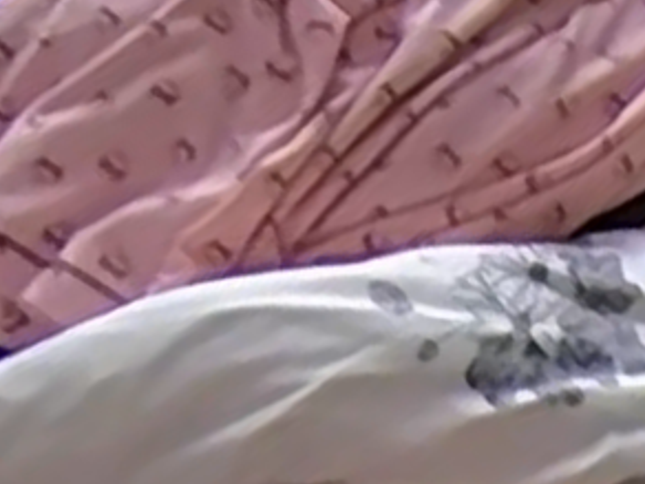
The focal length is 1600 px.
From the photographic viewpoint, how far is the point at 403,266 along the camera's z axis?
0.609 meters

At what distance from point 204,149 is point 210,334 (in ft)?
0.346

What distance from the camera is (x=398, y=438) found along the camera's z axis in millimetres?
573

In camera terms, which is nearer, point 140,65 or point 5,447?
point 5,447

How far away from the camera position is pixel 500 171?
0.651 metres

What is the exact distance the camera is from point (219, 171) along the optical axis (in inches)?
25.59

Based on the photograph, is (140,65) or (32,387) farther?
(140,65)

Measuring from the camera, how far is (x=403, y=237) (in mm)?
643

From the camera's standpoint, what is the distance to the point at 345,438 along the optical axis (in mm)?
572

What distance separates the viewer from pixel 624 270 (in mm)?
621

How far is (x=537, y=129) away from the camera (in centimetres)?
65.4

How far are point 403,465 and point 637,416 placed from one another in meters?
0.086

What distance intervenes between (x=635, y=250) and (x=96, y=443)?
8.78 inches

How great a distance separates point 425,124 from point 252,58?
7.4 cm

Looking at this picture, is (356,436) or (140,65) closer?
(356,436)

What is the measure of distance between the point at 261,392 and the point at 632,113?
202mm

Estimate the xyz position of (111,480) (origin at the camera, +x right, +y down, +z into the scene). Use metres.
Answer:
(-0.072, 0.083, 0.580)

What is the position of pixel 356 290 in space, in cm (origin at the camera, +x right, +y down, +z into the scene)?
(1.3, 1.8, 59.2)

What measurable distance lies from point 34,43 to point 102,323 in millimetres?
146

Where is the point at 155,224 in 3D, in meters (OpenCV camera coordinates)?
(-0.063, -0.007, 0.634)

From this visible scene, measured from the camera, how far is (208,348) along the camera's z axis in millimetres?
577
